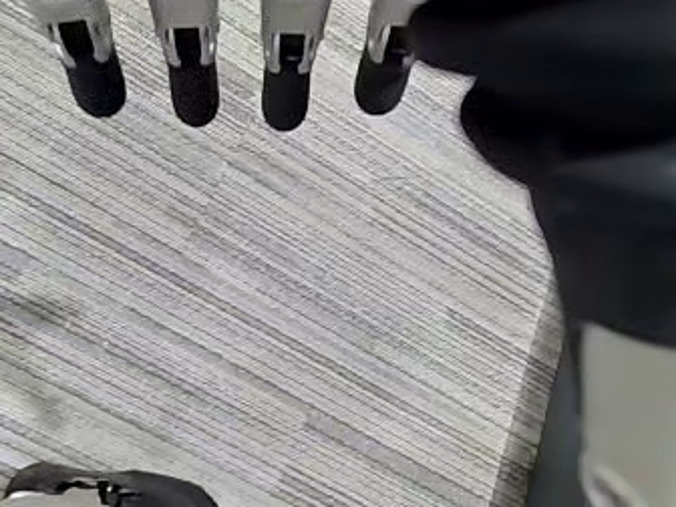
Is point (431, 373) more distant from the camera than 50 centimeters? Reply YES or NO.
YES.

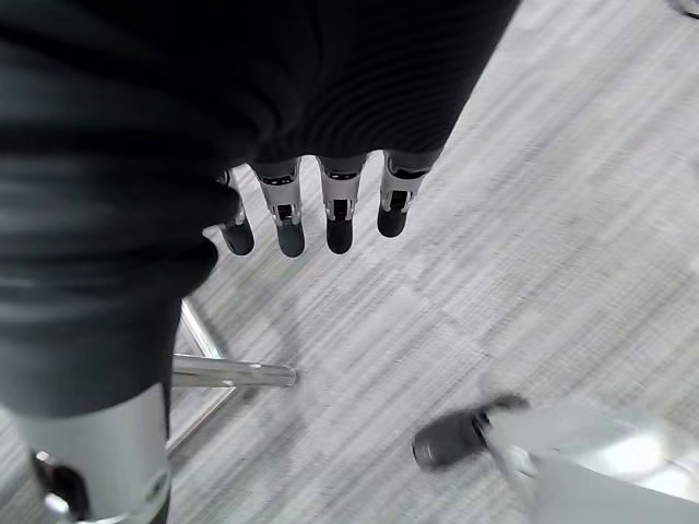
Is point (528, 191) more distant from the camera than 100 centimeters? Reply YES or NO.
NO.

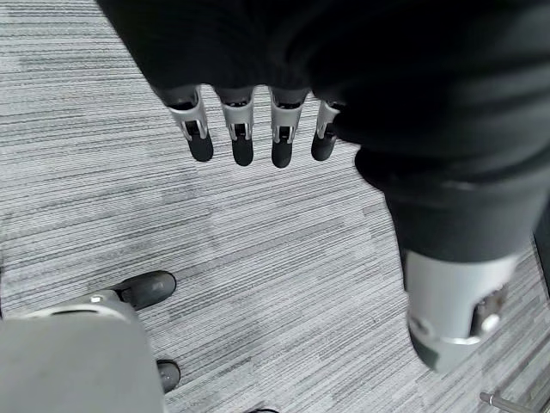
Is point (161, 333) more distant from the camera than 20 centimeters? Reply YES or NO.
YES.

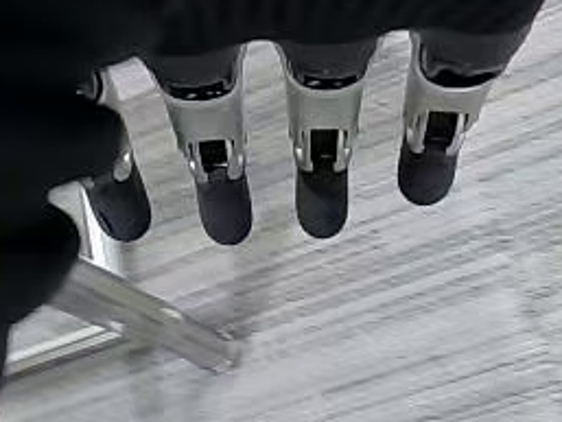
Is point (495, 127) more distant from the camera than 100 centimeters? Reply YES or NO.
NO.

